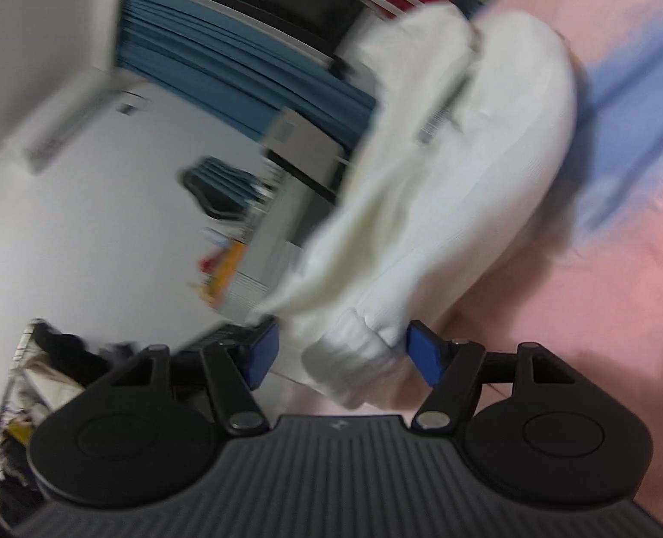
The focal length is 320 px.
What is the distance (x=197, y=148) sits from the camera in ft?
6.642

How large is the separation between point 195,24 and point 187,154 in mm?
926

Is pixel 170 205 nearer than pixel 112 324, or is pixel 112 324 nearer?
pixel 112 324

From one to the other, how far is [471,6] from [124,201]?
85.60 inches

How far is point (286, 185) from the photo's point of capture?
1.704 m

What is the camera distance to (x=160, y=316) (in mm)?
1604

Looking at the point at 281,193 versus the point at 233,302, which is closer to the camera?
the point at 233,302

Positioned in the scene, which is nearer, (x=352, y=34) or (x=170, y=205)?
(x=352, y=34)

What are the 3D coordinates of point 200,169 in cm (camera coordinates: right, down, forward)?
(-87.0, -64.6, 191.0)

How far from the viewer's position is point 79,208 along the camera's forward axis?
4.937 feet

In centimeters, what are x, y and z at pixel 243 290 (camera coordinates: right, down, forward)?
(-38.8, 9.3, 136.6)

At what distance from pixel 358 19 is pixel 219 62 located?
36.68 inches

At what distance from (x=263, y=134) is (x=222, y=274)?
1259 mm

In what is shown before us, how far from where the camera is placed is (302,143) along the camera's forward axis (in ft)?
5.030

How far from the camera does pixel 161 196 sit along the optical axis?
1.791 metres

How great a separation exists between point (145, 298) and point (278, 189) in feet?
3.226

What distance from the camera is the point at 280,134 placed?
146.4 centimetres

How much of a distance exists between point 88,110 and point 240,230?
4.925ft

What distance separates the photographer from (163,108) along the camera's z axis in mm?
1984

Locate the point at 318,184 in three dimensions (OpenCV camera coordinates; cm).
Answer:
(-6.5, -41.1, 151.9)

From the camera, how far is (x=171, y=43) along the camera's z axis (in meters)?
1.582
